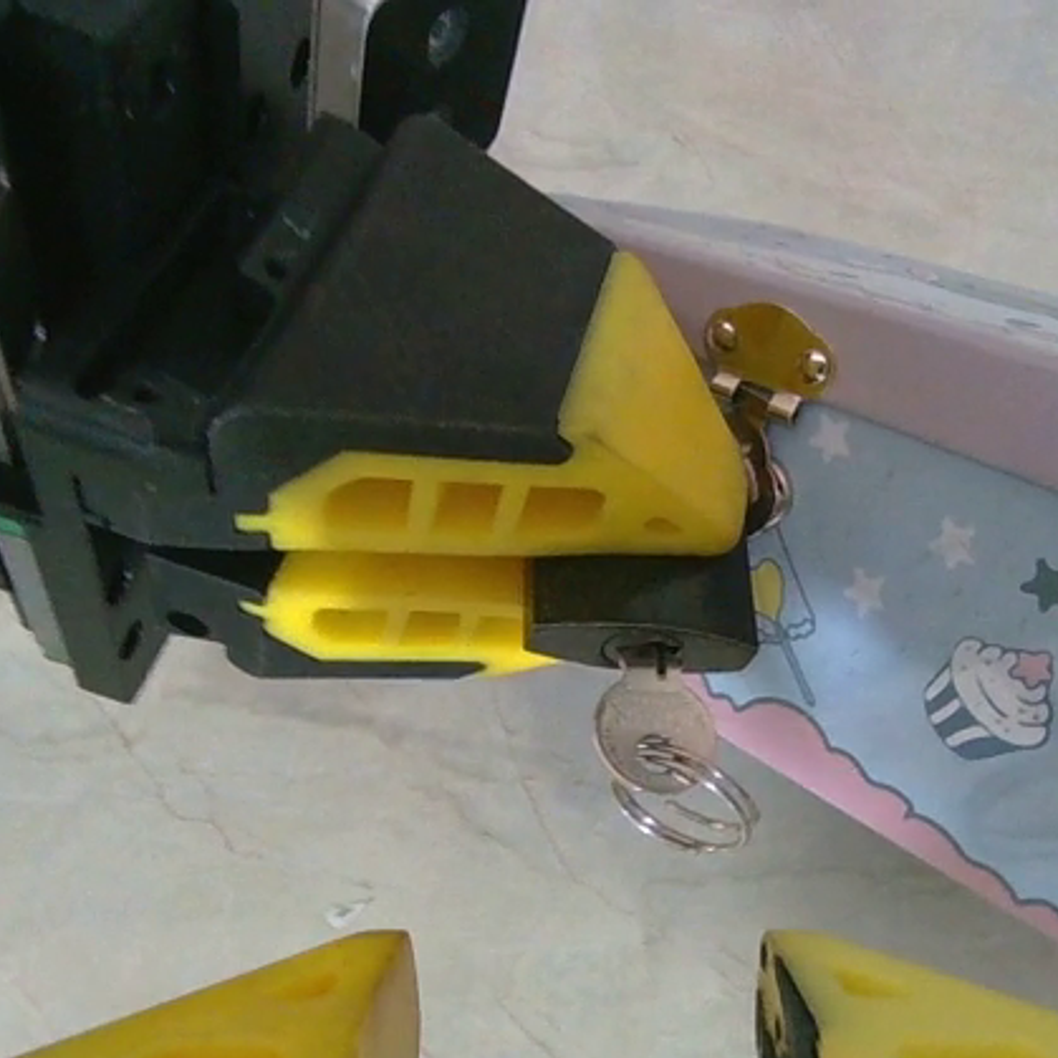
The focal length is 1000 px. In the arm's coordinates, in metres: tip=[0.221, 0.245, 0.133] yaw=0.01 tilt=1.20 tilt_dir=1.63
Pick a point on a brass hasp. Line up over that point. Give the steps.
Brass hasp: pixel (771, 354)
Where the gripper would land: below the image
Offset right in the image ≈ 0.029 m
Offset up in the image ≈ 0.086 m
Image right, in the arm's axes = (cos(yaw), sin(yaw)) = (cos(0.01), sin(0.01)) = (1.000, 0.010)
Image up, in the arm's axes = (-sin(yaw), cos(yaw)) = (-0.010, 1.000)
Move = offset right × image right + offset up × image up = 0.029 × (1.000, 0.010) + 0.086 × (-0.010, 1.000) = (0.028, 0.086) m
Target = tip + move = (0.221, 0.245) + (0.028, 0.086) = (0.249, 0.331) m
Length of the move = √(0.028² + 0.086²) = 0.090 m
Lined up to begin with (within 0.02 m)? 0.090 ≥ 0.02, so no
